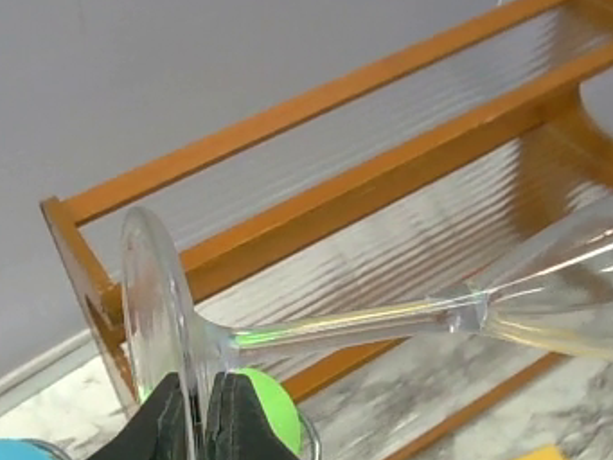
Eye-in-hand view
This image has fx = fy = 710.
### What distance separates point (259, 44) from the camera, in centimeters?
The camera is 70.9 centimeters from point (259, 44).

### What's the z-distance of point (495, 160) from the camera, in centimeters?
It's 80.7 centimeters away.

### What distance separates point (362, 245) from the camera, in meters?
0.822 meters.

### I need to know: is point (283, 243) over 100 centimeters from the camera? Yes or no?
No.

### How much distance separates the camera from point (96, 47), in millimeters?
584 millimeters from the camera.

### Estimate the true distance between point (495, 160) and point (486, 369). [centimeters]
I'd say 23.6 centimeters.

